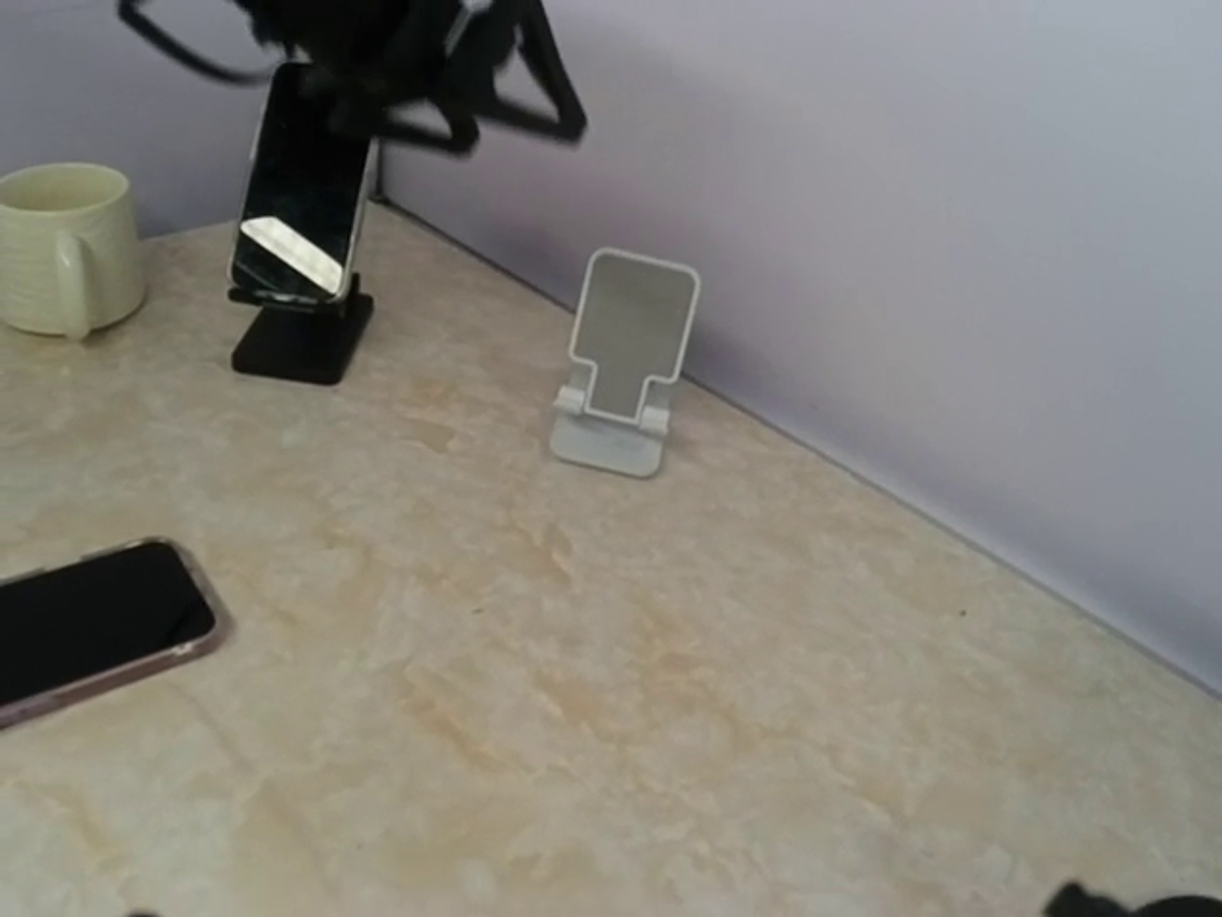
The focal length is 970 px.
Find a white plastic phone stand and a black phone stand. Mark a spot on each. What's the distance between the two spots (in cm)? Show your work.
White plastic phone stand: at (638, 297), depth ≈ 55.3 cm
Black phone stand: at (294, 344), depth ≈ 60.6 cm
Difference across the image ≈ 21.8 cm
Depth difference = 60.6 - 55.3 = 5.3 cm
Distance = sqrt(difference across the image^2 + depth difference^2) = sqrt(21.8^2 + 5.3^2) = 22.4 cm
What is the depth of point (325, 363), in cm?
59.5
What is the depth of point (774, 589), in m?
0.506
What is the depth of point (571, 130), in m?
0.434
